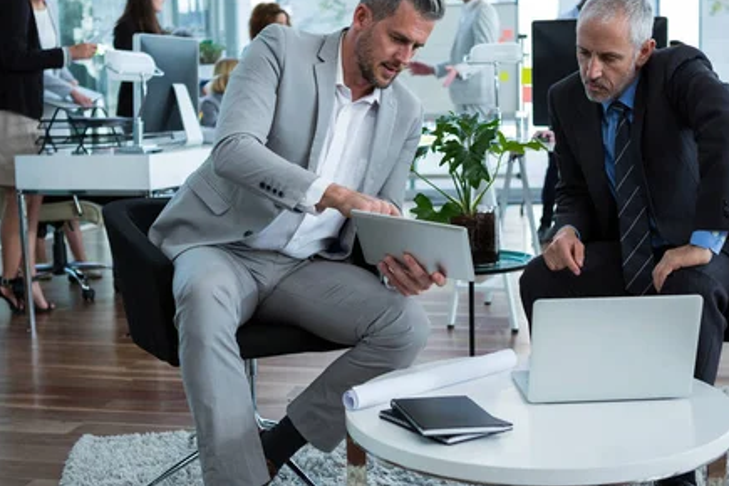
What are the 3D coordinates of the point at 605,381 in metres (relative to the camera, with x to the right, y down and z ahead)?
(0.44, 0.25, 1.96)

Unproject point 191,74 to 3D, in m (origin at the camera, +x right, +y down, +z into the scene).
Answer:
(-0.79, -0.77, 4.96)

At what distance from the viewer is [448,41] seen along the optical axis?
9.52 meters

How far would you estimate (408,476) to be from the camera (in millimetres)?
2767

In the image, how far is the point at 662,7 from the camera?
965 cm

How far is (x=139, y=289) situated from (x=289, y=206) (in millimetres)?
415

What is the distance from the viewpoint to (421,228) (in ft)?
7.11

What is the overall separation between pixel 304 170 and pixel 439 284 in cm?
40

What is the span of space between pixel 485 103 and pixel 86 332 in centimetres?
408

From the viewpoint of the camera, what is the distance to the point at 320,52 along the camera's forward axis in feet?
8.72

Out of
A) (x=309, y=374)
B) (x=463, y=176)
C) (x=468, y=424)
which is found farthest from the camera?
(x=309, y=374)

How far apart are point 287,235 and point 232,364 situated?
1.48ft

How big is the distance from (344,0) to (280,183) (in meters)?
7.74

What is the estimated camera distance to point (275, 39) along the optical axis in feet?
8.68

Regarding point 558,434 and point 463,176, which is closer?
point 558,434

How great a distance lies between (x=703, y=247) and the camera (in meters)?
2.55

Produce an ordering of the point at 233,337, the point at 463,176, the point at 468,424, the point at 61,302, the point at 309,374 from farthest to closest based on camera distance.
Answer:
the point at 61,302, the point at 309,374, the point at 463,176, the point at 233,337, the point at 468,424

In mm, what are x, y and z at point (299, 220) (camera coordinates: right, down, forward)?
(-160, -56, 2643)

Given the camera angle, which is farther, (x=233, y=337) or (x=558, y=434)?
(x=233, y=337)

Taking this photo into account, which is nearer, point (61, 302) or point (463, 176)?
point (463, 176)

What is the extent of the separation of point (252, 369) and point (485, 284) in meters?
2.40

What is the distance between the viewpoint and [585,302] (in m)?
1.89

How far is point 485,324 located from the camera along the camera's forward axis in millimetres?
4700
